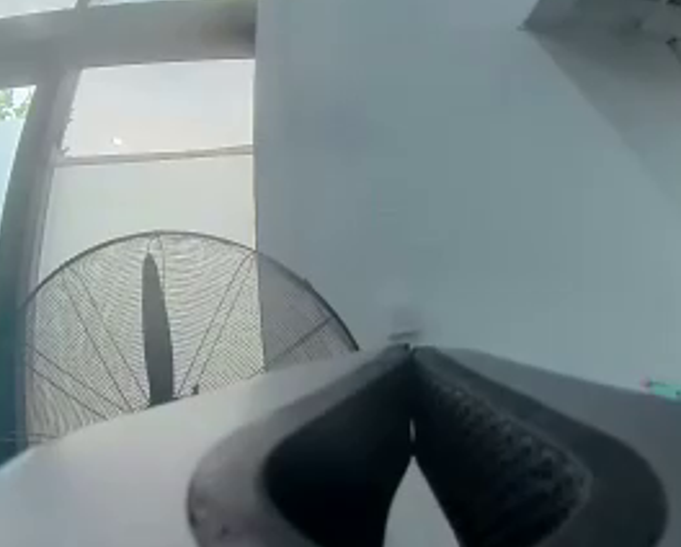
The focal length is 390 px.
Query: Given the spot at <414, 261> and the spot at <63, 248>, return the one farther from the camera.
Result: the spot at <63, 248>
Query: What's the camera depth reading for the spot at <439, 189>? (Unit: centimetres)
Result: 122.1 centimetres
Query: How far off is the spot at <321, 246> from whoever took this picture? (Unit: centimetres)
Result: 115.5 centimetres
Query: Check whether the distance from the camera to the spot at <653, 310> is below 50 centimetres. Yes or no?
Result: no
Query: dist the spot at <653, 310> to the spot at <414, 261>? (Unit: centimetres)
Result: 93.2 centimetres
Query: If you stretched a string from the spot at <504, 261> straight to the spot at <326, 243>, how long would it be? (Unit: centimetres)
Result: 56.4 centimetres
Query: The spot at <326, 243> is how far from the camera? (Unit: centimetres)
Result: 115.9 centimetres
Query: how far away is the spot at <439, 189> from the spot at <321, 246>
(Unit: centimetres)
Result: 42.7 centimetres
